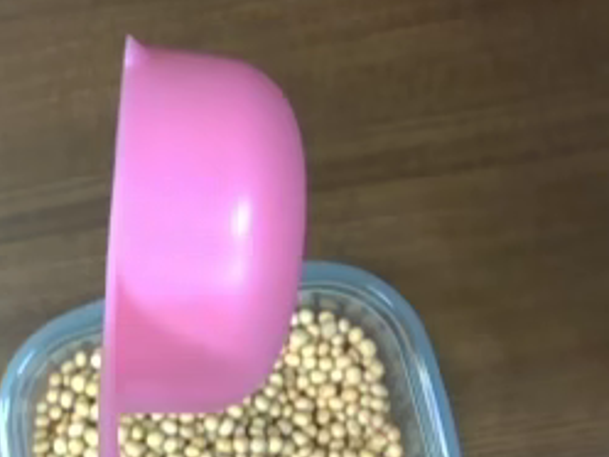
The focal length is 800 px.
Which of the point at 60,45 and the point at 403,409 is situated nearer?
the point at 403,409

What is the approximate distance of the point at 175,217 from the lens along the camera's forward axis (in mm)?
107

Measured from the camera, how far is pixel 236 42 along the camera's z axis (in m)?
0.397

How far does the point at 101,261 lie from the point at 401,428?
152 mm

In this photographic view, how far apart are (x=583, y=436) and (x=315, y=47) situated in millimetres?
210

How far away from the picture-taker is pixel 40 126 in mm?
376

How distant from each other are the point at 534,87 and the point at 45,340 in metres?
0.255

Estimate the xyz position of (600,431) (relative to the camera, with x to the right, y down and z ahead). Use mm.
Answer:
(122, 87, 367)

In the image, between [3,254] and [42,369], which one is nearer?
[42,369]

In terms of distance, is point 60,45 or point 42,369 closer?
point 42,369

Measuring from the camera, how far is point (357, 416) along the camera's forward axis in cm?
31.5

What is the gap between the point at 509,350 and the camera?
0.372 metres

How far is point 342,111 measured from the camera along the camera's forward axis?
393mm

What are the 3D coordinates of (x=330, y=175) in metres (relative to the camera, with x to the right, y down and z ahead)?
(0.010, -0.024, 0.384)

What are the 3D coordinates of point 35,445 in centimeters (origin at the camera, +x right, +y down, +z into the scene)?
(-10.0, 8.1, 28.1)

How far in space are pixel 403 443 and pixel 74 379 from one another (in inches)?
4.97

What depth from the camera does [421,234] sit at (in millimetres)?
381

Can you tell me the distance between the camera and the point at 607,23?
0.417 m

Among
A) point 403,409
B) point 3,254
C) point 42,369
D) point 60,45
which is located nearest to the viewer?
point 42,369

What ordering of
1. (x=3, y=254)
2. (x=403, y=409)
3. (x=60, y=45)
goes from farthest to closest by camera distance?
(x=60, y=45), (x=3, y=254), (x=403, y=409)

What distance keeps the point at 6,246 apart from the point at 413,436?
0.656 ft

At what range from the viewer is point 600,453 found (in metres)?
0.364

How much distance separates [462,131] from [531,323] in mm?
92
